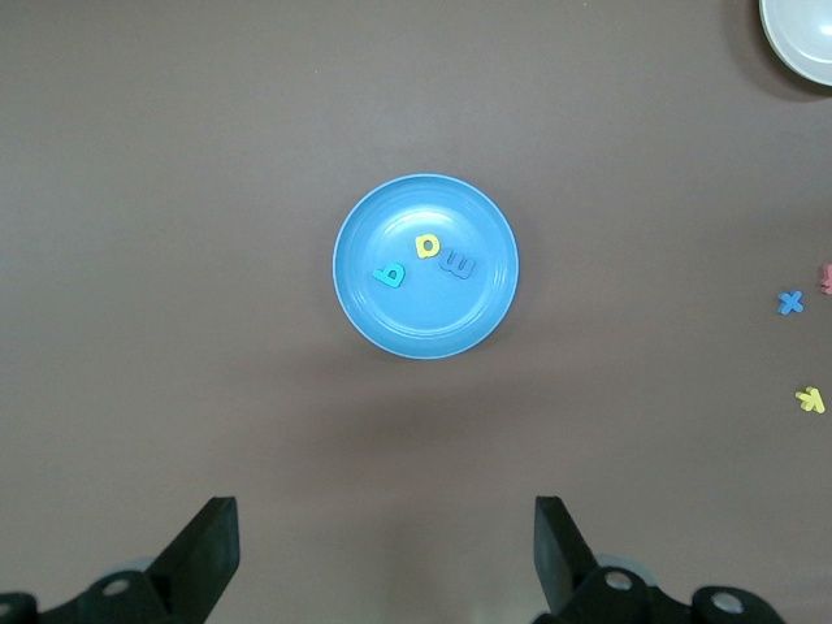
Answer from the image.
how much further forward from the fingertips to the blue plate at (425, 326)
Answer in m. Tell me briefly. The blue plate at (425, 326): 0.403 m.
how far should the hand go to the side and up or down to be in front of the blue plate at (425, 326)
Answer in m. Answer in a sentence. Shift 0.016 m to the right and 0.017 m up.
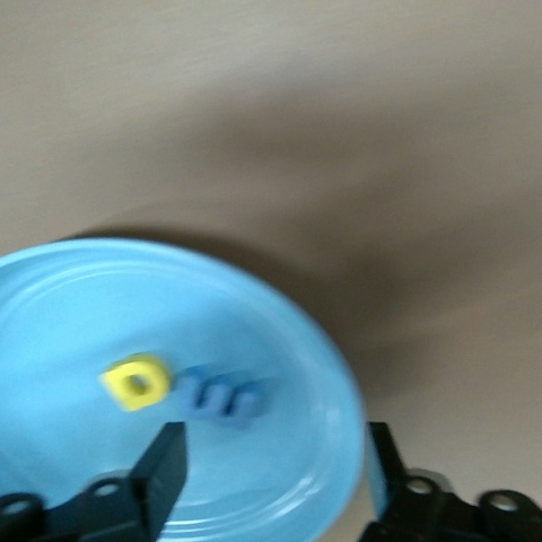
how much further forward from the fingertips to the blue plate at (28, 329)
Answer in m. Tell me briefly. The blue plate at (28, 329): 0.026 m.
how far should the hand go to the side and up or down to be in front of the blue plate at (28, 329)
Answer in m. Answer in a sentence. Shift 0.108 m to the left and 0.037 m up.
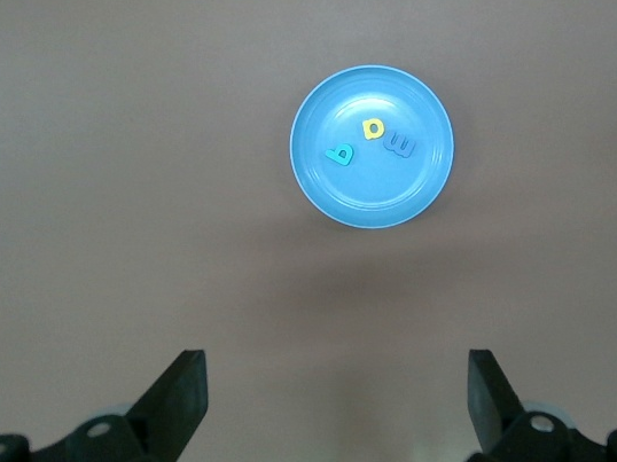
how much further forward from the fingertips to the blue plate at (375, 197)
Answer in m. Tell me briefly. The blue plate at (375, 197): 0.402 m.
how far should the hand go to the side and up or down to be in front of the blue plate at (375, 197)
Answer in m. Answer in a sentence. Shift 0.020 m to the right and 0.019 m up.
